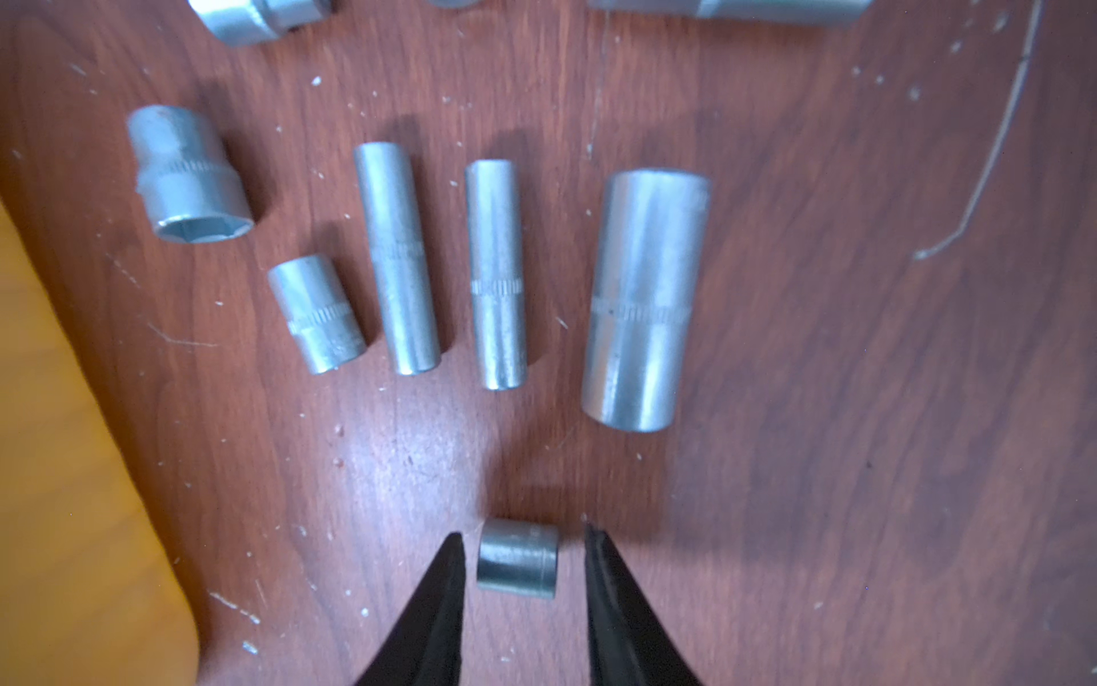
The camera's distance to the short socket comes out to 9.5 centimetres.
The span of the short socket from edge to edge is 2.0 centimetres.
